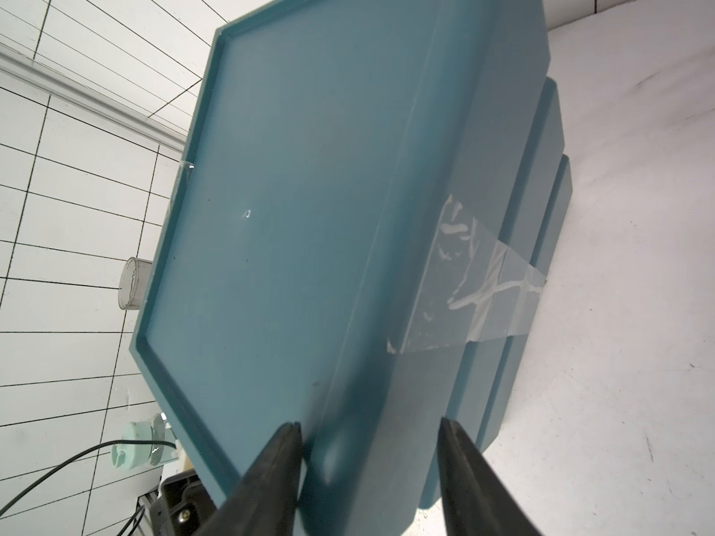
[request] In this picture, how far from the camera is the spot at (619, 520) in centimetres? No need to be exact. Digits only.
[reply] 20
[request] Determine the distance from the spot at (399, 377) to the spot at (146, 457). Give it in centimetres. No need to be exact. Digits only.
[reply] 63
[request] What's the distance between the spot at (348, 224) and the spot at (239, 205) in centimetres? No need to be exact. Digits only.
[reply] 8
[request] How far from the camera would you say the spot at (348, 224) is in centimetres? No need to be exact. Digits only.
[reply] 10
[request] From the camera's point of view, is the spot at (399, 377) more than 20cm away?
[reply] no
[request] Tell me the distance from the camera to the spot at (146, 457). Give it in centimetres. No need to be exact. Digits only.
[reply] 52
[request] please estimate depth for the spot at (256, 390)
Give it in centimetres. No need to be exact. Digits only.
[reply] 12
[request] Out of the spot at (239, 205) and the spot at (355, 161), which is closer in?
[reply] spot at (355, 161)
